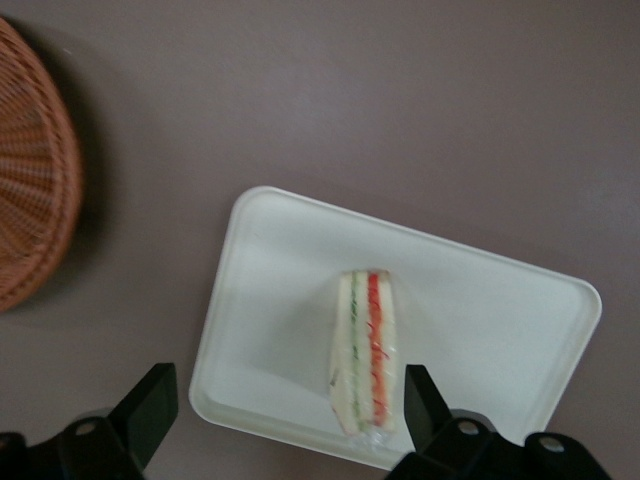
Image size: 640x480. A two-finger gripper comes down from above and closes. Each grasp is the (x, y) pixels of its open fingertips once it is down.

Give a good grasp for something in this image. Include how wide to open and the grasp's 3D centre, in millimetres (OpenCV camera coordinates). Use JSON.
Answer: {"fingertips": [[324, 384], [410, 387]], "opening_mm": 76, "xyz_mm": [39, 125, 344]}

